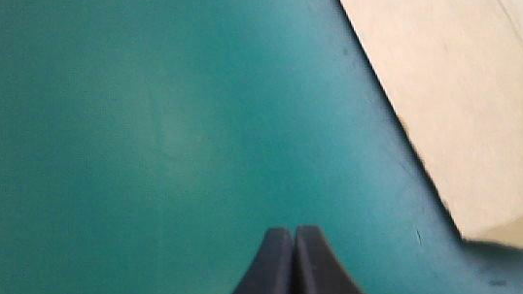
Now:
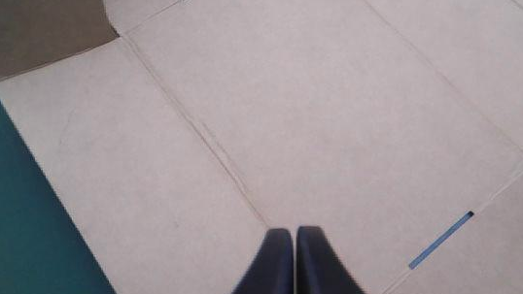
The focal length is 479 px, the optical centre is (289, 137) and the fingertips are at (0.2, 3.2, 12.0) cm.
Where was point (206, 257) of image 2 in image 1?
[472, 82]
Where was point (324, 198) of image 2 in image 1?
out of view
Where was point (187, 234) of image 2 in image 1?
[454, 58]
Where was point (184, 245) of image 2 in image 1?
[451, 67]
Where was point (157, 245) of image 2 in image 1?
[425, 61]
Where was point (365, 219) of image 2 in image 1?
out of view
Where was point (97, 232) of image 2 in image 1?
[373, 39]
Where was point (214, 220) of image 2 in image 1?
[484, 51]
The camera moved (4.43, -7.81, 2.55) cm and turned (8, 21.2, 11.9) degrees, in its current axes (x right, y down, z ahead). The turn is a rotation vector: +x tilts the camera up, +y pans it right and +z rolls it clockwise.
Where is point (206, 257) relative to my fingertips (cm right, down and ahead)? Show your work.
Match in image 1: (472, 82)
Lens distortion: small
With the camera's turn undone = (472, 82) rotated by (-8, -21.2, -11.9) degrees = (280, 135)
Disparity in y = 135 - 257 = -122 px
Pixels from centre = 135 - 137 = -2 px
Depth = (focal length × move down - pixels from centre × move ahead) / disparity = (479 × (-7.81) - (-2) × 2.55) / (-122) = (-3740.99 - (-5.1)) / (-122) = -3735.89 / (-122) = 30.6 cm
Right of the camera = (x - centre x) × depth / focal length = (206 - 289) × 30.6 / 479 = -5.3 cm
Down from the camera = (y - centre y) × depth / focal length = (257 - 137) × 30.6 / 479 = 7.7 cm
Offset = (right, down, depth) - fingertips = (-5.3, 7.7, 30.6) - (0.2, 3.2, 12.0) = (-5.5, 4.5, 18.6) cm
Between the fingers? no
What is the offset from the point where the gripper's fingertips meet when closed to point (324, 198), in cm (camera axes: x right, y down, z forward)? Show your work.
Match in image 1: out of view, so can't triangulate
Depth ≈ 32.5 cm
Right of the camera = (x - centre x) × depth / focal length = (324 - 289) × 32.5 / 479 = 2.4 cm
Down from the camera = (y - centre y) × depth / focal length = (198 - 137) × 32.5 / 479 = 4.1 cm
Offset = (right, down, depth) - fingertips = (2.4, 4.1, 32.5) - (0.2, 3.2, 12.0) = (2.2, 0.9, 20.5) cm
Between the fingers? no
